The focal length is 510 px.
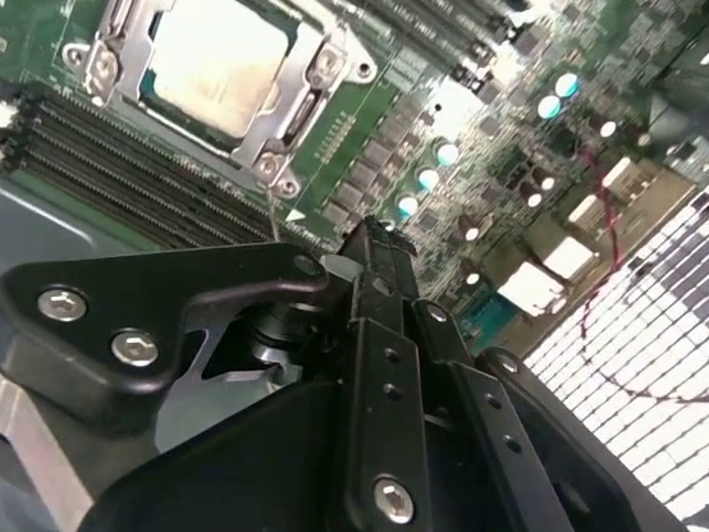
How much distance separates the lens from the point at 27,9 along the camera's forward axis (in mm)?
182

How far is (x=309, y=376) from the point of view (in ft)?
0.353

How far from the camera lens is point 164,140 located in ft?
0.668

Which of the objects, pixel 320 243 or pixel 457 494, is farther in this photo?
pixel 320 243

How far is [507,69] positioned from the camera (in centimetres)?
17.7

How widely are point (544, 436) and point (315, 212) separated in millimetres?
143

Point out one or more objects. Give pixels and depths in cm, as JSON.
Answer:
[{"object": "cpu cover", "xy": [306, 96], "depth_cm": 19.2}]

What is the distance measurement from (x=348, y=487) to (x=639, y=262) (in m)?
0.166

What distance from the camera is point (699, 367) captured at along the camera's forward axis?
147mm

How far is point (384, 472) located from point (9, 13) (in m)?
0.211

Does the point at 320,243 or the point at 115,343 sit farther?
the point at 320,243

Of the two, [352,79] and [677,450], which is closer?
[677,450]

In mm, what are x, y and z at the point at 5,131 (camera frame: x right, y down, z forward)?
(-132, -51, 188)

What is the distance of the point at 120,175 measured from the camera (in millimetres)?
210

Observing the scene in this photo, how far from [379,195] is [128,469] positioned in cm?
16.8

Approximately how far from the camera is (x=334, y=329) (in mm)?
110

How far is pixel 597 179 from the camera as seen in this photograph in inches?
8.02

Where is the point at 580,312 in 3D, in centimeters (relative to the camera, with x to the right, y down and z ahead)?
(8.8, 1.8, 19.8)
